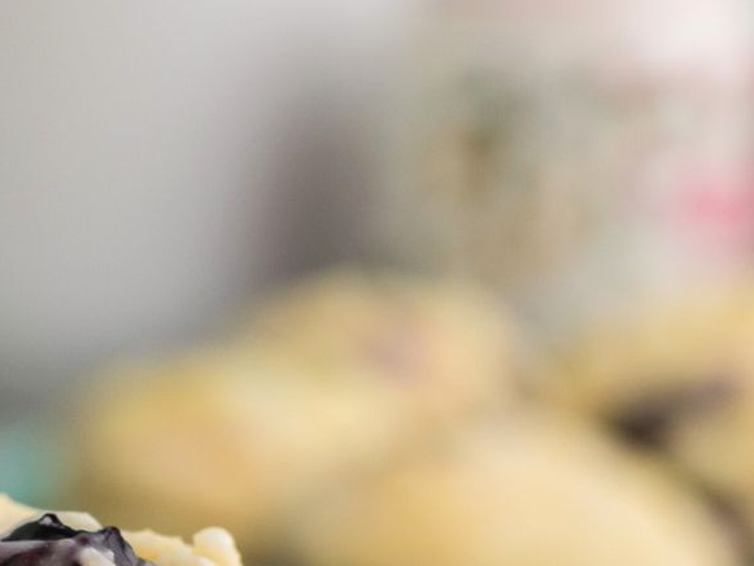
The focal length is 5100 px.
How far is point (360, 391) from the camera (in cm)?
64.8
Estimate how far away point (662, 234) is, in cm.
72.6
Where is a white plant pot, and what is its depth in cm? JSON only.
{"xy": [103, 66], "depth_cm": 76.0}
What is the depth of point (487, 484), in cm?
56.8
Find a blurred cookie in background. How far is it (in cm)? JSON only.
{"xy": [290, 405], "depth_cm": 63.1}
